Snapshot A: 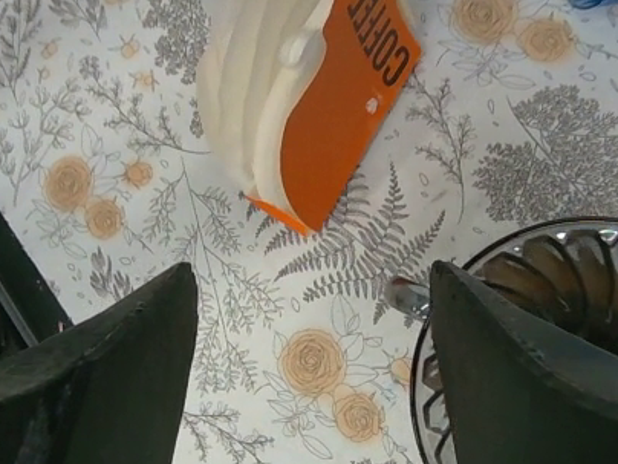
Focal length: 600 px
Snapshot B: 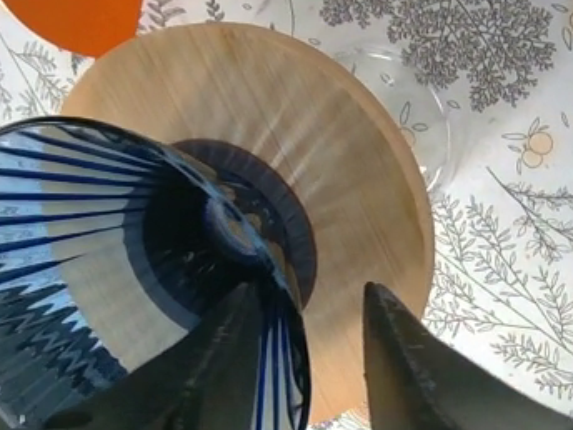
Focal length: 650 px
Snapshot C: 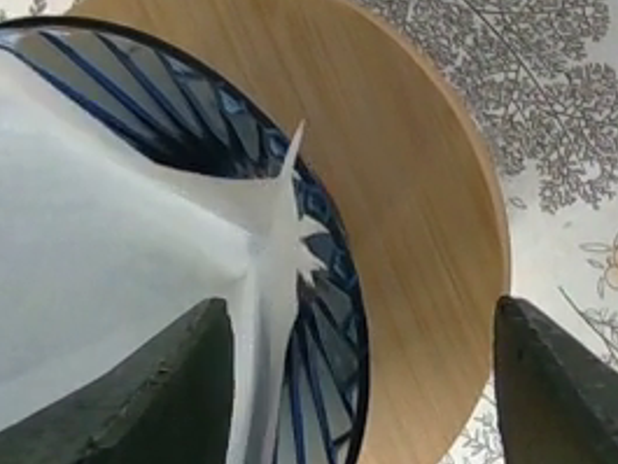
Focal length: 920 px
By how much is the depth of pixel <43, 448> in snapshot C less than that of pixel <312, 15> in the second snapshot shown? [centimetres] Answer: 21.3 centimeters
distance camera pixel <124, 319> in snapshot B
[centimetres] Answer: roughly 19.1 centimeters
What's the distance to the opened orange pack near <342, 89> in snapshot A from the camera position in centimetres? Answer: roughly 30.8 centimeters
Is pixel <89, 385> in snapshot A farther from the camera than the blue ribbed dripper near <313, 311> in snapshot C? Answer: no
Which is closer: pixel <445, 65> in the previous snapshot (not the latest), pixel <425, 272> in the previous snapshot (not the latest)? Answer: pixel <425, 272> in the previous snapshot (not the latest)
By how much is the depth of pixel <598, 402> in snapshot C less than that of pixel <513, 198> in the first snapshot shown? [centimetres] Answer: 25.0 centimeters
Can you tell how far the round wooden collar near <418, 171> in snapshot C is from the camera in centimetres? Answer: roughly 16.9 centimeters
